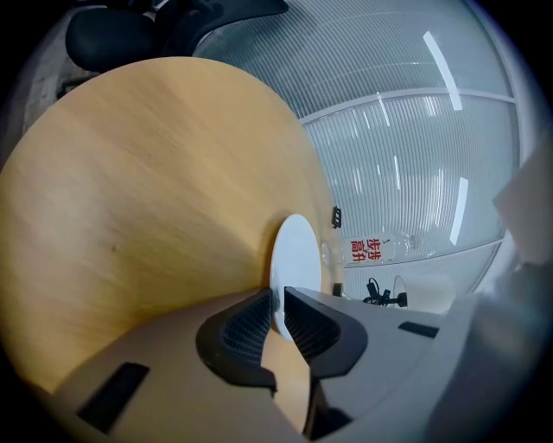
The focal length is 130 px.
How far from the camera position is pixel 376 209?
668 mm

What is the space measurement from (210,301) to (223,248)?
0.119 feet

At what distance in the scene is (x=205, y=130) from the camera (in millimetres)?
81

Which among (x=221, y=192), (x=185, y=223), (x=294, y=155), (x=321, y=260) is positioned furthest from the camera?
(x=321, y=260)

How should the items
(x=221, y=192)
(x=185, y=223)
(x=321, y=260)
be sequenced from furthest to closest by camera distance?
(x=321, y=260) > (x=221, y=192) > (x=185, y=223)

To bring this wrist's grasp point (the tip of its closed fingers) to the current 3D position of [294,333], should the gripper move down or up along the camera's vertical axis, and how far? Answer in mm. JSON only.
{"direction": "down", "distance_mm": 34}

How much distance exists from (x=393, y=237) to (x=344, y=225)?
61.9 centimetres

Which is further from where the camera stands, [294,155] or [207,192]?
[294,155]

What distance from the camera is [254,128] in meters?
0.140

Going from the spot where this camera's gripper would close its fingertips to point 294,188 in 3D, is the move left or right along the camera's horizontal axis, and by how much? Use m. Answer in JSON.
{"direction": "right", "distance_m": 0.023}

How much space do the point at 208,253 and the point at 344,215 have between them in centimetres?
84.4

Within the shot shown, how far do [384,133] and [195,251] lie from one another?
2.837 ft

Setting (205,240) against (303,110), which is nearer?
(205,240)

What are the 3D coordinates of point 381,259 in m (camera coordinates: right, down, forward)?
(0.220, 0.076, 0.223)

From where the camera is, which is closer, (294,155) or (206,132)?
(206,132)

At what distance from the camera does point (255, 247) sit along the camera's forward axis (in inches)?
4.32

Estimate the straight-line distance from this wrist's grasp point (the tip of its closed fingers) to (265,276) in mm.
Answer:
24

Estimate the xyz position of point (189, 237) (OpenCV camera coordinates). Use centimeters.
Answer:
(-4.8, 0.8, 6.5)

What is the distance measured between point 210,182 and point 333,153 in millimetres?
746

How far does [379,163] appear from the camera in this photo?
554mm

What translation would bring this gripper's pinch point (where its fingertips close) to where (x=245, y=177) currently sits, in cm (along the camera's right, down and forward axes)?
(-3.5, -9.4, 0.4)

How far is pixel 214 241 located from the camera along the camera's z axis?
3.08 inches

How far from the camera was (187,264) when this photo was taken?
2.42 inches

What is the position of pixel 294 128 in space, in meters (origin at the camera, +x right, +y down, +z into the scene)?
(0.049, -0.249, 0.300)

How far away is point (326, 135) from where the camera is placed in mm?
601

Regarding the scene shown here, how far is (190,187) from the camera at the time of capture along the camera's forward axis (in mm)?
69

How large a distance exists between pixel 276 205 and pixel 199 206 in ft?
0.303
